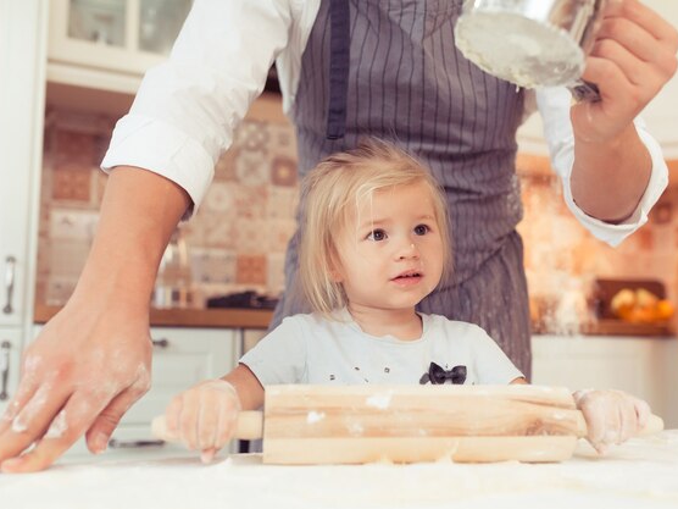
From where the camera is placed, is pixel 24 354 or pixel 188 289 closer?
pixel 24 354

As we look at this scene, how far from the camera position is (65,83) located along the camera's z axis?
6.69 feet

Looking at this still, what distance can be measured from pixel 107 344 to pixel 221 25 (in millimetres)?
375

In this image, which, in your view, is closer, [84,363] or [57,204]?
[84,363]

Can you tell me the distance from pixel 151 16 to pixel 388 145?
1.40 m

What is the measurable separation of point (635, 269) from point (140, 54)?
1940 millimetres

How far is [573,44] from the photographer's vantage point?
0.50m

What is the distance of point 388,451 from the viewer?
59 centimetres

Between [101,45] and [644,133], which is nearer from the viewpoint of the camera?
[644,133]

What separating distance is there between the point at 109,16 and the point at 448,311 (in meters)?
1.47

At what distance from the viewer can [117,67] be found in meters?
2.07

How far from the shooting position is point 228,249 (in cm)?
246

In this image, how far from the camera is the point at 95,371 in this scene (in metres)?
0.60

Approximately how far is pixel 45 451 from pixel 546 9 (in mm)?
438

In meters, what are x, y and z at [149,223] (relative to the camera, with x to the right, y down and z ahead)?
(-0.15, -0.02, 0.67)

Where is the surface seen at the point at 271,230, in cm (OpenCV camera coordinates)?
(-21, -7, 252)

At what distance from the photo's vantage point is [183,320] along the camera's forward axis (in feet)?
6.19

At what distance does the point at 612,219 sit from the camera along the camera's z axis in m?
0.93

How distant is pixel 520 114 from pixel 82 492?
82cm

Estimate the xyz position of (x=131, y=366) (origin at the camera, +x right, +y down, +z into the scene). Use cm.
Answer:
(-15, 8, 61)

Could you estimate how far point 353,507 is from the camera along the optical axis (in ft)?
1.47

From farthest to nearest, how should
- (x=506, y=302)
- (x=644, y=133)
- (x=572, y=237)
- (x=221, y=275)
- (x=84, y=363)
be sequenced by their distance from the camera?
(x=572, y=237) > (x=221, y=275) > (x=506, y=302) > (x=644, y=133) > (x=84, y=363)

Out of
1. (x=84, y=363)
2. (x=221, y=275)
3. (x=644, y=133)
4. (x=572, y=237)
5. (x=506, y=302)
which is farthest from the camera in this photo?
(x=572, y=237)
